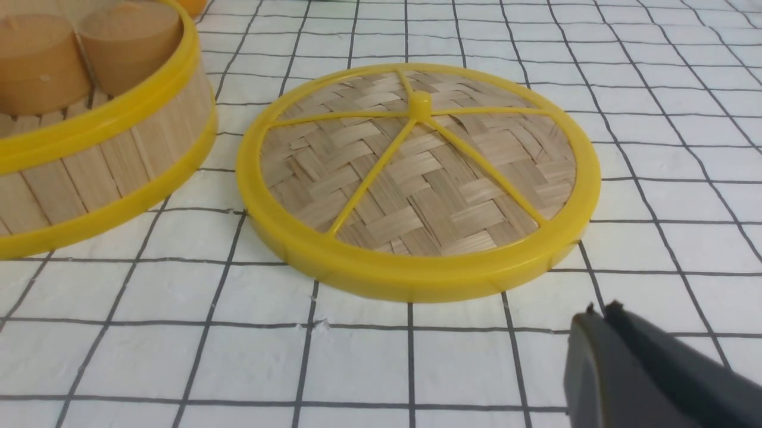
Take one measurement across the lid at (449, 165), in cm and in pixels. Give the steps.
Actual size ≈ 19.1 cm
Opposite edges: (261, 148), (575, 177)
Apparent size = √((575 − 261)² + (177 − 148)²) = 315 px
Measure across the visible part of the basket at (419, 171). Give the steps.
Actual size ≈ 21.1 cm
Opposite edges: (238, 182), (599, 182)
Apparent size = 599 − 238 = 361 px
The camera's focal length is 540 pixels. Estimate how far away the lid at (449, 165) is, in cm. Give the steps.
Distance from the camera = focal length × actual size ÷ apparent size = 540 × 19.1 ÷ 315 = 32.7 cm
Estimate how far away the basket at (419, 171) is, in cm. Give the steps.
Distance from the camera = focal length × actual size ÷ apparent size = 540 × 21.1 ÷ 361 = 31.6 cm
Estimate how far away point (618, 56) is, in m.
0.466
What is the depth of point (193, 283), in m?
0.288
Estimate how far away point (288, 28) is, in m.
0.514
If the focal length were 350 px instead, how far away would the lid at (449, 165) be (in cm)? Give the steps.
Distance from the camera = focal length × actual size ÷ apparent size = 350 × 19.1 ÷ 315 = 21.2 cm
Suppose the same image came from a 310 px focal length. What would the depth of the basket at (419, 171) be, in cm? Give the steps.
Distance from the camera = focal length × actual size ÷ apparent size = 310 × 21.1 ÷ 361 = 18.1 cm
